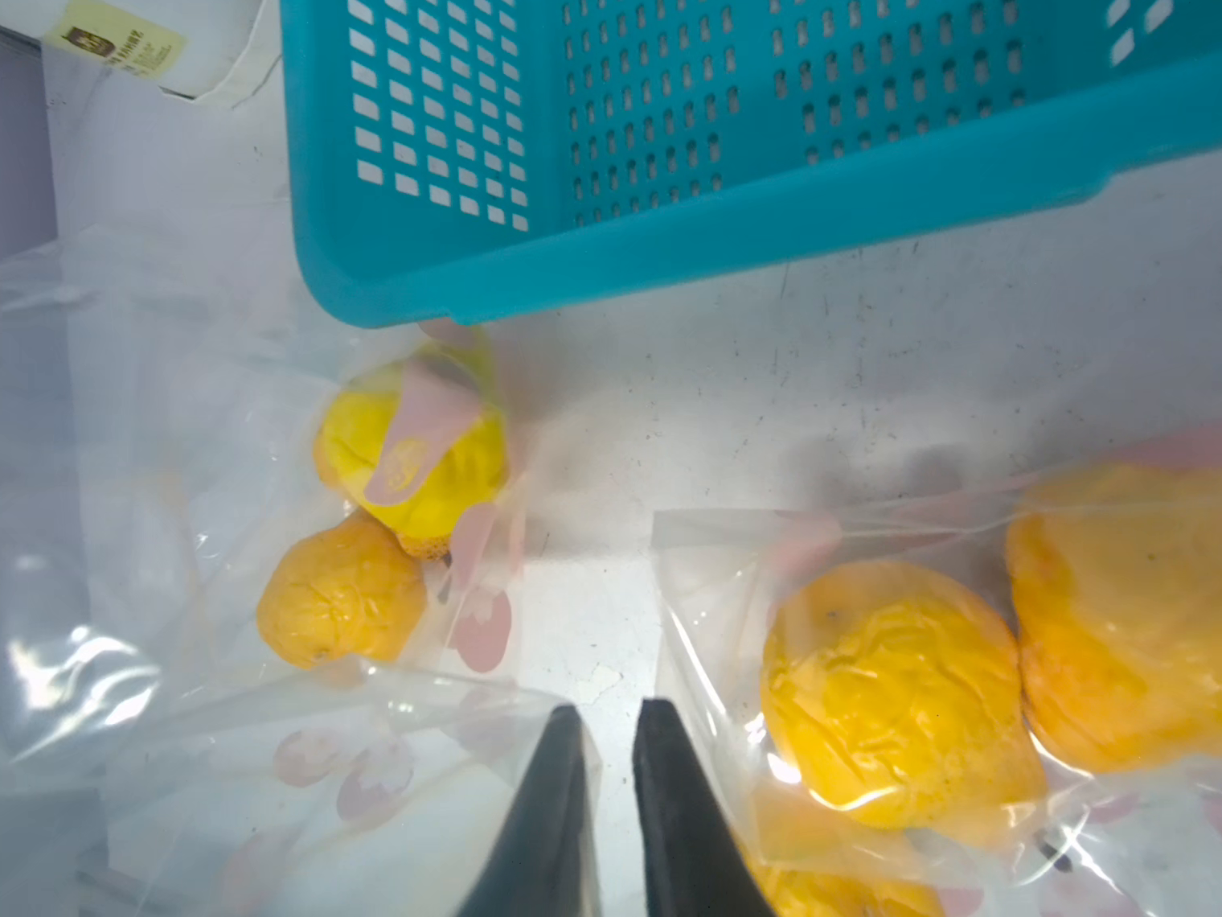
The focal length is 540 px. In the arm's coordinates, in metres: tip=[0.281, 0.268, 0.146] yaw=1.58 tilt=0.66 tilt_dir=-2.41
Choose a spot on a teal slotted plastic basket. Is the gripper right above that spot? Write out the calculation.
Teal slotted plastic basket: at (568, 127)
Spot straight below the gripper: (769, 567)
Error right in the picture ~ -0.089 m
Error up in the picture ~ 0.181 m
Picture right, in the arm's axes = (cos(yaw), sin(yaw)) = (cos(1.58), sin(1.58)) = (-0.009, 1.000)
Picture up, in the arm's axes = (-sin(yaw), cos(yaw)) = (-1.000, -0.009)
Move = error right * picture right + error up * picture up = -0.089 * (-0.009, 1.000) + 0.181 * (-1.000, -0.009) = (-0.180, -0.091) m
Target = tip + move = (0.281, 0.268) + (-0.180, -0.091) = (0.101, 0.177) m
Distance to move = sqrt((-0.180)**2 + (-0.091)**2) = 0.202 m
Lined up (within 0.02 m)? 0.202 >= 0.02, so no
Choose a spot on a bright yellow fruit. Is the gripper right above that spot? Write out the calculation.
Bright yellow fruit: at (1207, 623)
Spot straight below the gripper: (769, 567)
Error right in the picture ~ 0.102 m
Error up in the picture ~ 0.013 m (measured parallel to the ground, though from here the point appears below the landing spot)
Picture right, in the arm's axes = (cos(yaw), sin(yaw)) = (cos(1.58), sin(1.58)) = (-0.009, 1.000)
Picture up, in the arm's axes = (-sin(yaw), cos(yaw)) = (-1.000, -0.009)
Move = error right * picture right + error up * picture up = 0.102 * (-0.009, 1.000) + 0.013 * (-1.000, -0.009) = (-0.014, 0.102) m
Target = tip + move = (0.281, 0.268) + (-0.014, 0.102) = (0.267, 0.370) m
Distance to move = sqrt((-0.014)**2 + 0.102**2) = 0.103 m
Lined up (within 0.02 m)? 0.103 >= 0.02, so no
